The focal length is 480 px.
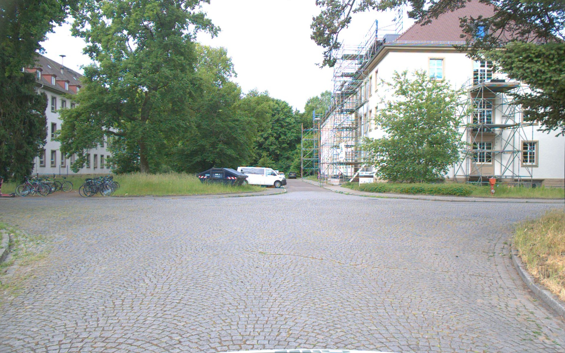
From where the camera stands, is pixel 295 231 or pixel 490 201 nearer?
pixel 295 231

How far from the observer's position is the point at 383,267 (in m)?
7.67

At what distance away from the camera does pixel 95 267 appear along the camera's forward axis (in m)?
7.71

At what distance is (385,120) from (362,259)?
29.1 m

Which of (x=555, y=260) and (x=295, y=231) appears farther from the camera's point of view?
(x=295, y=231)

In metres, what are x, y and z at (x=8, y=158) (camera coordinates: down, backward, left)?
(-1.00, -32.65, 19.15)

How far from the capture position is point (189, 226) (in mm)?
13342

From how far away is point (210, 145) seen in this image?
215 ft

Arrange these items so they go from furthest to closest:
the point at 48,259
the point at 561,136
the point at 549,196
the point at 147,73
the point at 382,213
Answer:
the point at 147,73 → the point at 549,196 → the point at 382,213 → the point at 561,136 → the point at 48,259

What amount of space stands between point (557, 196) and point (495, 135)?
14.0 metres

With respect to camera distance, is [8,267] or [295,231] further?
[295,231]

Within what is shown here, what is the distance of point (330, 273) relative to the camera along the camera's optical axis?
23.7ft

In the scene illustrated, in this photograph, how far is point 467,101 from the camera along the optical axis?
41.8m

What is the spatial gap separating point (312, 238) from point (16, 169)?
29.5 metres

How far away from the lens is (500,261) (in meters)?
8.72

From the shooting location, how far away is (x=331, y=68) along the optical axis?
43.2 ft

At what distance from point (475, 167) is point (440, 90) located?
9.40 metres

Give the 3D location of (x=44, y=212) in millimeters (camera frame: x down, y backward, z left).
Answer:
(1415, -18249, 9327)

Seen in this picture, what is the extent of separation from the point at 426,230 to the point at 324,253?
5.21 metres

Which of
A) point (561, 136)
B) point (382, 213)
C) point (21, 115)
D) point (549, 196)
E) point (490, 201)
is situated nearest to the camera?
point (561, 136)

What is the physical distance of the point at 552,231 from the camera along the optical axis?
31.1 ft

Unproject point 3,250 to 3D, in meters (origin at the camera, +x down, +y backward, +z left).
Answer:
(1.45, -9.35, 5.58)

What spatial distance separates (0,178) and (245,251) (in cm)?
3137
